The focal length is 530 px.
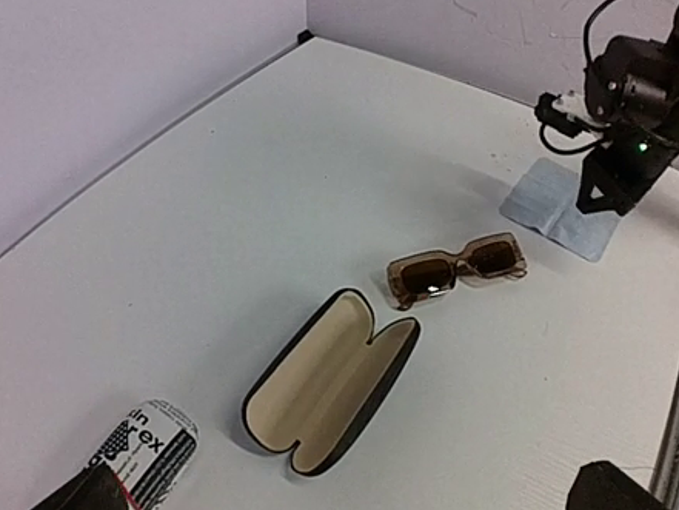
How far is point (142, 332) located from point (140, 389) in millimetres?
63

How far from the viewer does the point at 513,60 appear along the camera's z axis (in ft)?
2.49

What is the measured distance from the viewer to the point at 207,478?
389mm

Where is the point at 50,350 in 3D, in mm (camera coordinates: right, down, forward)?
(-287, 97, 463)

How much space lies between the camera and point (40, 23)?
484 millimetres

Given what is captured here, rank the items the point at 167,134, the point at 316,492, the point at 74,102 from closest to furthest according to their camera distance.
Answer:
the point at 316,492, the point at 74,102, the point at 167,134

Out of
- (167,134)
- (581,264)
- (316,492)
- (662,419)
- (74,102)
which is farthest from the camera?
(167,134)

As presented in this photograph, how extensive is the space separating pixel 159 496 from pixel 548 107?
1.591 feet

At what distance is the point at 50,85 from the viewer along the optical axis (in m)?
0.53

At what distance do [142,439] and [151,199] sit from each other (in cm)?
32.4

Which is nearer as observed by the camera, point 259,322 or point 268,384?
point 268,384

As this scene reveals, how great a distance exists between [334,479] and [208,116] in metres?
0.54

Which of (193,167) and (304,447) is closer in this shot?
(304,447)

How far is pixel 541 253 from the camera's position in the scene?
0.55m

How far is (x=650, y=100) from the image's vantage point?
13.26 inches

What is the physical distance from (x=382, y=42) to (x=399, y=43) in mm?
34

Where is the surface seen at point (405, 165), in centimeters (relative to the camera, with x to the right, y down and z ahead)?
(8.3, -11.2, 64.8)

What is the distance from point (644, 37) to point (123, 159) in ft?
2.48

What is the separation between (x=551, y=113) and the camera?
0.46 meters

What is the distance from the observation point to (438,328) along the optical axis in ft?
1.60

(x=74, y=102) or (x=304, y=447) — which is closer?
(x=304, y=447)

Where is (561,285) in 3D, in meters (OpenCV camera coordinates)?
(0.234, 0.034, 0.520)

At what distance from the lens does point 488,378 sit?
1.476 ft
